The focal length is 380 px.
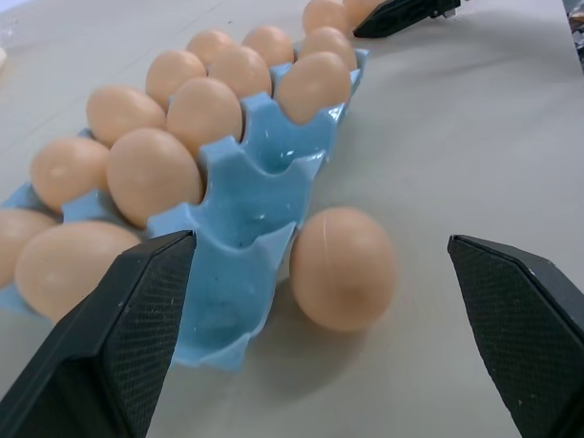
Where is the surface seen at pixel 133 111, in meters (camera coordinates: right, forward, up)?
(-0.088, 0.208, 0.060)

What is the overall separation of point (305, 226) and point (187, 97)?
10.0cm

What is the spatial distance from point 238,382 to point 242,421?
15 millimetres

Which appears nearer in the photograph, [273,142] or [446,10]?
[273,142]

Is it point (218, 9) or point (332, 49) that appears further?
point (218, 9)

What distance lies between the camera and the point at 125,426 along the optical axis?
63 mm

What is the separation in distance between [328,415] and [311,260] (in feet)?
0.174

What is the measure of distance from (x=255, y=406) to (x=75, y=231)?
0.090 metres

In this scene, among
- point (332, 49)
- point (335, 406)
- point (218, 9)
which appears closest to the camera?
point (335, 406)

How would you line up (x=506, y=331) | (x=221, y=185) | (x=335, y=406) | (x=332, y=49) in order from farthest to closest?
(x=332, y=49), (x=221, y=185), (x=335, y=406), (x=506, y=331)

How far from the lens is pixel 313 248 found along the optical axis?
13.3cm

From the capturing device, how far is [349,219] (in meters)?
0.140

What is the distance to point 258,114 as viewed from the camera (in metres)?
0.207

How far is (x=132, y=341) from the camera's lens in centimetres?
6.5

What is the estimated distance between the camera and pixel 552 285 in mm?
68

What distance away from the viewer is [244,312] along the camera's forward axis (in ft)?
0.484

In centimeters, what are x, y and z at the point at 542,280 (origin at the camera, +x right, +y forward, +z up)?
(4.7, 6.9, -1.1)

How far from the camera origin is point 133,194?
6.35 inches

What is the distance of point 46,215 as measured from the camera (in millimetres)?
175

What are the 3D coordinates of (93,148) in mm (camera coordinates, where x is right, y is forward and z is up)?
(-95, 181, 34)

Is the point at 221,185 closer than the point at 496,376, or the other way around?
the point at 496,376

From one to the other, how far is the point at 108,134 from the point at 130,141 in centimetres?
4.9

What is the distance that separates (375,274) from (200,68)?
0.602 feet
